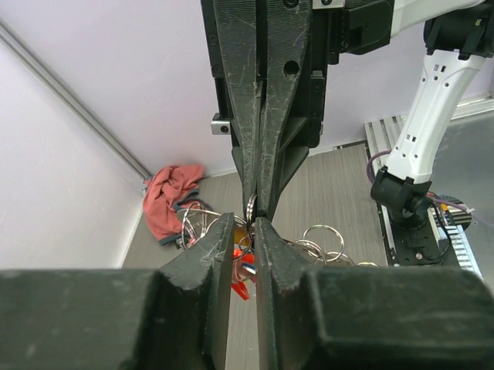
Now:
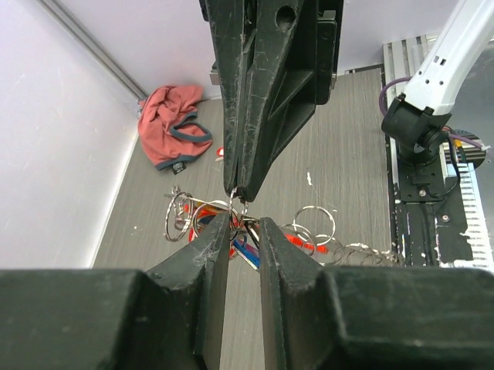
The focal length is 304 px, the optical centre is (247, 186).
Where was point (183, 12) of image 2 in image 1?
[187, 104]
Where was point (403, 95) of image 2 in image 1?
[385, 167]
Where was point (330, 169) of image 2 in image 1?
[328, 238]
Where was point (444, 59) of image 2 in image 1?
[415, 137]
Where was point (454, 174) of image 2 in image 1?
[445, 236]
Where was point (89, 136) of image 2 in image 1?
[95, 215]
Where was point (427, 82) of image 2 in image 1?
[403, 155]
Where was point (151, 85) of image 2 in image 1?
[156, 165]
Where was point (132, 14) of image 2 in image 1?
[142, 107]
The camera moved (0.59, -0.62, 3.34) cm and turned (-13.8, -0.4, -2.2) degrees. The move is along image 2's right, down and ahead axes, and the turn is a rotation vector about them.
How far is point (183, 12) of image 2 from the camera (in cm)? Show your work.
Same point in image 1: (187, 104)
Lens distortion: small
With the camera's turn undone = (187, 104) rotated by (13.8, 0.4, 2.2) degrees = (188, 16)
Parallax in x = 188 − 183 = 5 px, too small to triangulate
Depth by eye ≈ 70.7 cm
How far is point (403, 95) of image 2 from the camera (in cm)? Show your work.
Same point in image 1: (385, 167)
Lens distortion: small
With the camera's turn undone = (385, 167) rotated by (13.8, 0.4, 2.2) degrees = (396, 96)
Parallax in x = 396 − 403 = -7 px, too small to triangulate
Depth by eye ≈ 45.6 cm
